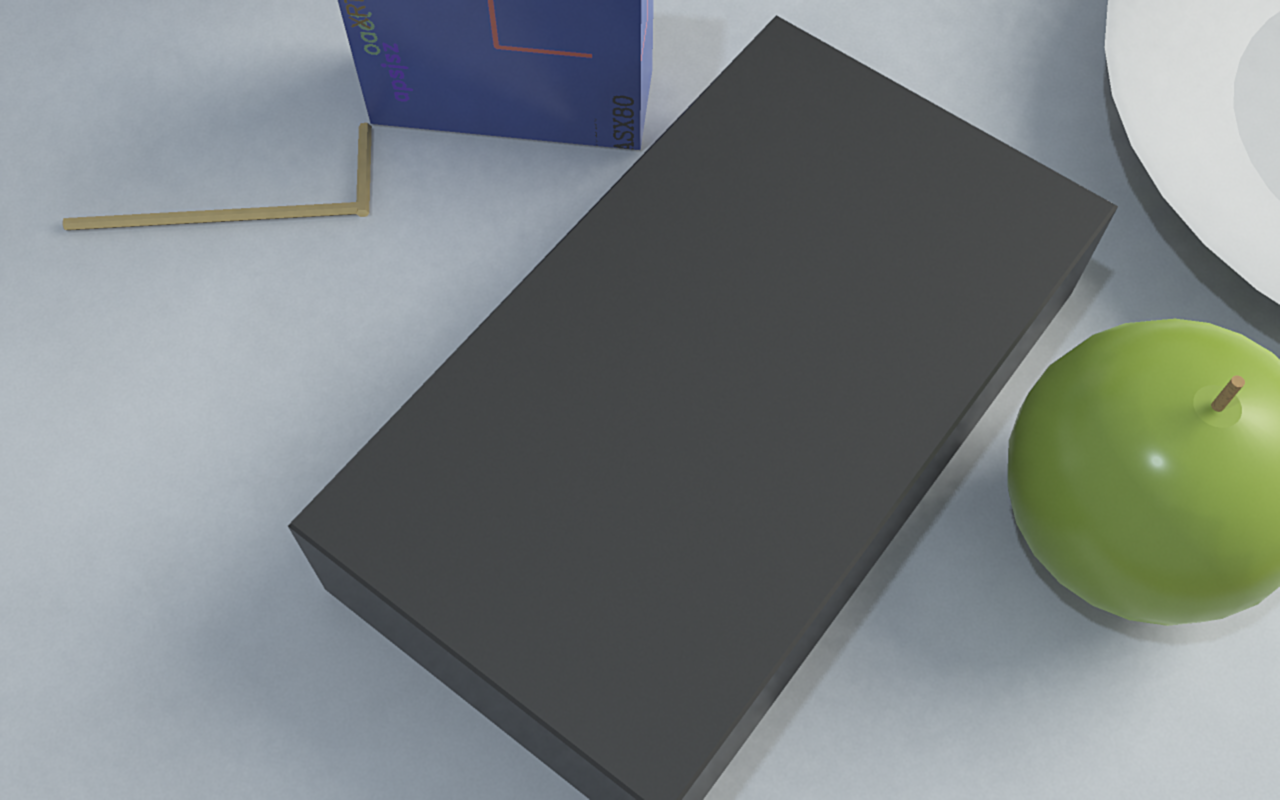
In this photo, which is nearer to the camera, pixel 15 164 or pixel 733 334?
pixel 733 334

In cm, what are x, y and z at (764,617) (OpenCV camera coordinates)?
(2.4, 4.2, 26.5)

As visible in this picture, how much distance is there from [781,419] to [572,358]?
0.153ft

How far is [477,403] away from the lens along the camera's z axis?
28.6cm

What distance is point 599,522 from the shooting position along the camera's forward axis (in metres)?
0.274

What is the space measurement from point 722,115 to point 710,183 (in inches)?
0.79

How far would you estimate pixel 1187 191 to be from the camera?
33.7cm

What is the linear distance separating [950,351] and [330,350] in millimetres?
151

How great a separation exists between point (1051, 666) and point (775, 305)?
0.101 m

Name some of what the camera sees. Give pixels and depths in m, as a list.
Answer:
- box (703,416): 0.285 m

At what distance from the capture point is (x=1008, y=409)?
331 millimetres

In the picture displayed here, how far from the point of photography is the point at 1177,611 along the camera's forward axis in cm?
27.3

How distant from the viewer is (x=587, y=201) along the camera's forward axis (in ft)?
1.177

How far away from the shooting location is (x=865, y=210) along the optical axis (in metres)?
0.310

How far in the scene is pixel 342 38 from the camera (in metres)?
0.385

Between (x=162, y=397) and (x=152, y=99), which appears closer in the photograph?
(x=162, y=397)

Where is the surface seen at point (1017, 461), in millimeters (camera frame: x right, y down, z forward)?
(80, 13, 286)
